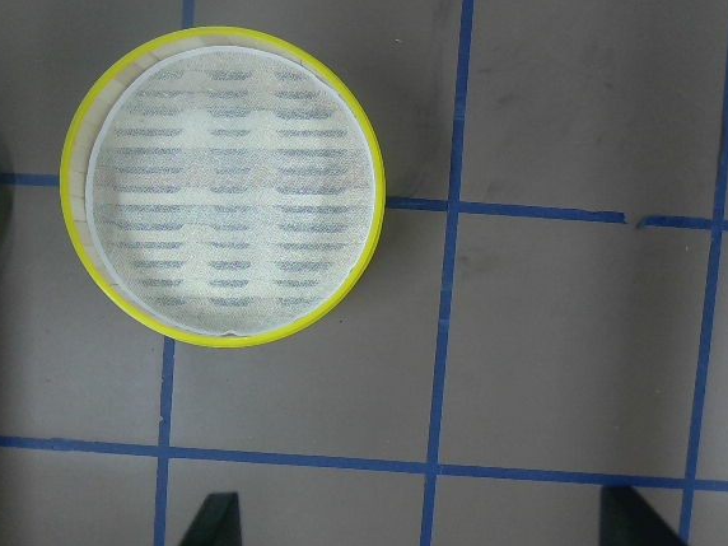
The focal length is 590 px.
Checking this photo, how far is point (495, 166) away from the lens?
1.709 ft

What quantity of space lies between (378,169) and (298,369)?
0.208m

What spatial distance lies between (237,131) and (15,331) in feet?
0.943

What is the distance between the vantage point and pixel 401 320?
52.9 cm

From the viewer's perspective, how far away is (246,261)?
0.438 meters

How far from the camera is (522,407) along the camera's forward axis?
532 mm

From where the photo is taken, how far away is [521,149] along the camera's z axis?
0.520 metres

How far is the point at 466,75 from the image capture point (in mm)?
517

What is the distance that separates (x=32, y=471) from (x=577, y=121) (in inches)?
23.05

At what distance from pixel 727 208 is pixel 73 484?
64.5 centimetres

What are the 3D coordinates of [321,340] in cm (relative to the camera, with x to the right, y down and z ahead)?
(-3.8, 6.1, 53.1)

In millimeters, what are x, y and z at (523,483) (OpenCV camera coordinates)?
(147, 194, 536)

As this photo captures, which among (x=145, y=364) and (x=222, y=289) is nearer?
(x=222, y=289)

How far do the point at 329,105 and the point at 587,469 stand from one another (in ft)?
1.297

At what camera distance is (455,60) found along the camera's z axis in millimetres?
516

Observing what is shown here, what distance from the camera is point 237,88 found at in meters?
0.433

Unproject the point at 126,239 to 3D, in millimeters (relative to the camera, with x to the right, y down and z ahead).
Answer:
(-174, -24, 435)

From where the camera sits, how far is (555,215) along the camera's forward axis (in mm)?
523

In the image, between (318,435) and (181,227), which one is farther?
(318,435)

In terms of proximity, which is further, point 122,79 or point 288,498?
point 288,498

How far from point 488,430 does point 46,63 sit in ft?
1.676
